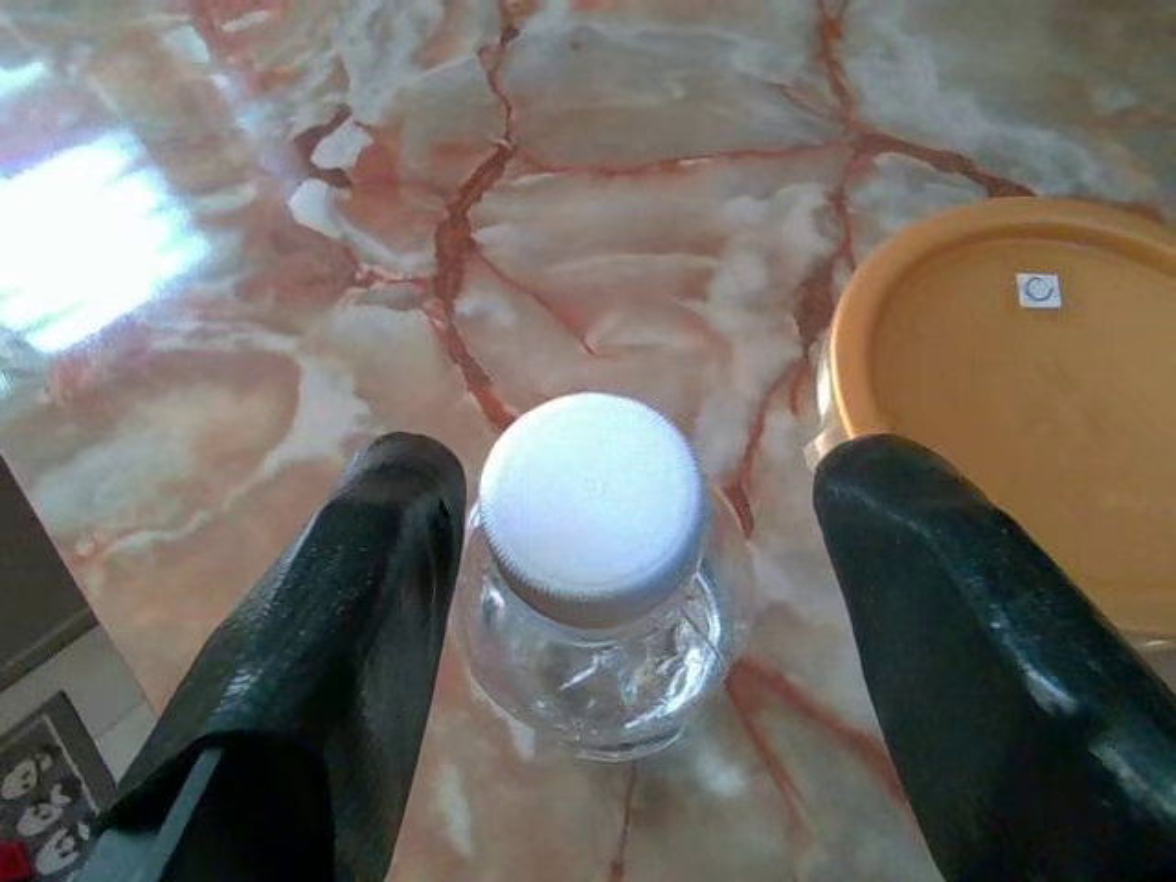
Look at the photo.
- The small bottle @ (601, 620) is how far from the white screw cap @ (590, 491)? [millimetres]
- 16 millimetres
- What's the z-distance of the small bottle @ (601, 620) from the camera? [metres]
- 0.091 metres
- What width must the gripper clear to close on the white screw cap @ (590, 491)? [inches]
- 1.1 inches
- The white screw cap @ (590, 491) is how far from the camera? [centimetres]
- 9.4 centimetres
